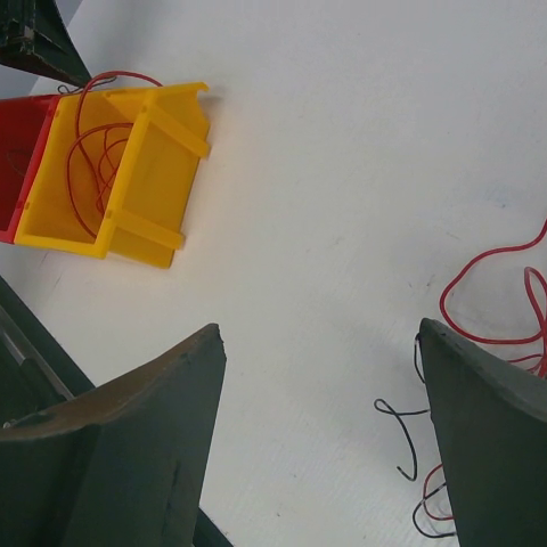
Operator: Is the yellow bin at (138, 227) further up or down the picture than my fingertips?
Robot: Up.
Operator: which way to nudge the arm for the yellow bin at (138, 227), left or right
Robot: Left.
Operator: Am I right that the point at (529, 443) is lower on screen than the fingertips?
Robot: Yes.
